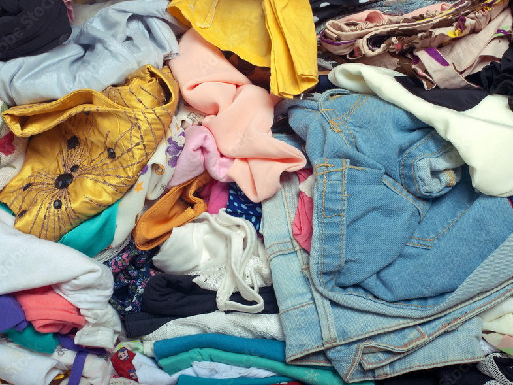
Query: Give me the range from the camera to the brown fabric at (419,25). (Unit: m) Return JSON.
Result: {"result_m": 0.874}
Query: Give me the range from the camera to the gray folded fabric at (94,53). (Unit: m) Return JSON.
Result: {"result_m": 0.875}
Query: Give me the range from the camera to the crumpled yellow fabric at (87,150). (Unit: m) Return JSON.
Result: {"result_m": 0.872}
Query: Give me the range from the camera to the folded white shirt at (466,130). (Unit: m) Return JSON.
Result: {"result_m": 0.810}
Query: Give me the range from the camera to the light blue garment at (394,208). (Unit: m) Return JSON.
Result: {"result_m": 0.857}
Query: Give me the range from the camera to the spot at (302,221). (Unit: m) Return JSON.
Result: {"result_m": 0.895}
